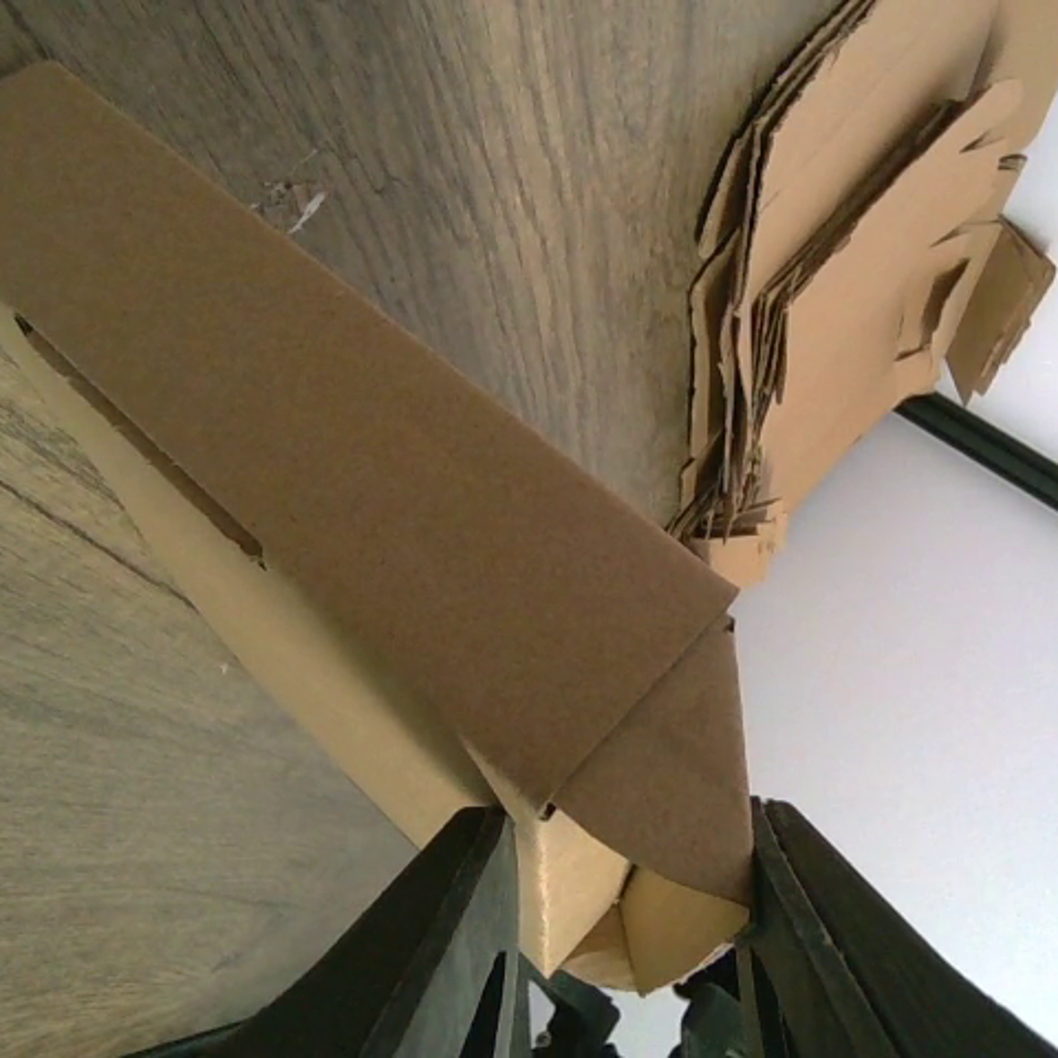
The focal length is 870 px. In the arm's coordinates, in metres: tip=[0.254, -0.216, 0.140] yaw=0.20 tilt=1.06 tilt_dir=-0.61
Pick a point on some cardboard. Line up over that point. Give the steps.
Cardboard: pixel (450, 605)
Spot straight below the gripper: (624, 851)
Error right in the picture ≈ 0.007 m, after correcting for the viewing angle (in raw pixels, the point is left of the landing spot)
Error up in the picture ≈ 0.017 m
Picture right, in the arm's axes = (cos(yaw), sin(yaw)) = (cos(0.20), sin(0.20)) = (0.980, 0.199)
Picture up, in the arm's axes = (-sin(yaw), cos(yaw)) = (-0.199, 0.980)
Move = error right × picture right + error up × picture up = 0.007 × (0.980, 0.199) + 0.017 × (-0.199, 0.980) = (0.003, 0.018) m
Goal = tip + move = (0.254, -0.216) + (0.003, 0.018) = (0.257, -0.198) m
Length of the move = √(0.003² + 0.018²) = 0.018 m
Lined up already (within 0.02 m)? 0.018 < 0.02, so yes
